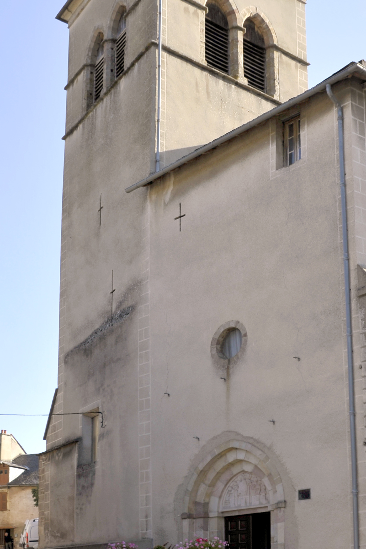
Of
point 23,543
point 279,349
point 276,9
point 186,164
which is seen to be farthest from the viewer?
point 23,543

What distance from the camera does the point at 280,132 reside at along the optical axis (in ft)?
58.0

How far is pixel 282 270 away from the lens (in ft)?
55.3

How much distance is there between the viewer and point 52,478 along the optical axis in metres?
24.5

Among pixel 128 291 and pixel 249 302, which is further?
pixel 128 291

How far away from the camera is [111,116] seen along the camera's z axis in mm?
24242

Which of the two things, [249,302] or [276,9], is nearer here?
[249,302]

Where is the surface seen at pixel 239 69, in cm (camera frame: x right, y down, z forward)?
(153, -556, 2420)

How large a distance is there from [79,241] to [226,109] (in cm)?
543

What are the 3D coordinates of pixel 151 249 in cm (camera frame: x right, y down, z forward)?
(-70, -58, 2076)

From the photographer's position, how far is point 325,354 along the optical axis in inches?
611

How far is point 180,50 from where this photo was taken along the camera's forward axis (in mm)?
22847

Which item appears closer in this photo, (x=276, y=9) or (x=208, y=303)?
(x=208, y=303)

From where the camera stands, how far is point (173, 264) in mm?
19939

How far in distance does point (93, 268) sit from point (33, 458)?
1456 inches

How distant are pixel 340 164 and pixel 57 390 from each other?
12403 millimetres

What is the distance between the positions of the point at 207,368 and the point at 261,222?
312cm

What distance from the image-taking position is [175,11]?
2318 cm

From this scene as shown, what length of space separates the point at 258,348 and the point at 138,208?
592 centimetres

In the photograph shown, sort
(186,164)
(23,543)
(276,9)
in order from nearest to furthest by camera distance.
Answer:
(186,164) < (276,9) < (23,543)

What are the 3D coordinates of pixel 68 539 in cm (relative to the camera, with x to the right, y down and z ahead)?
(-277, 637, 2294)

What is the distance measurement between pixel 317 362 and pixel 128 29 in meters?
12.4

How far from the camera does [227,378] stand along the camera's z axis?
58.1 feet
